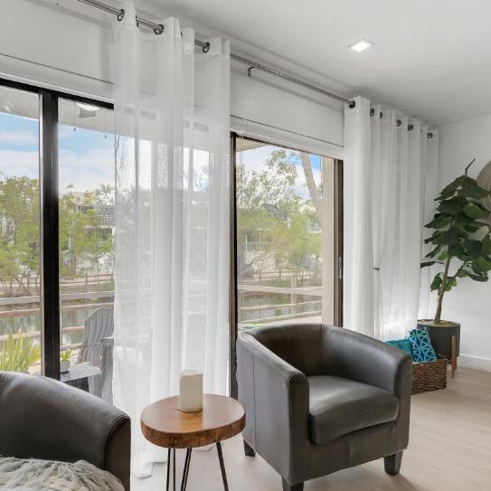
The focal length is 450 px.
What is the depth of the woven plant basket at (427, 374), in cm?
378.3
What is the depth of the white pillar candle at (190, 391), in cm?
186.4
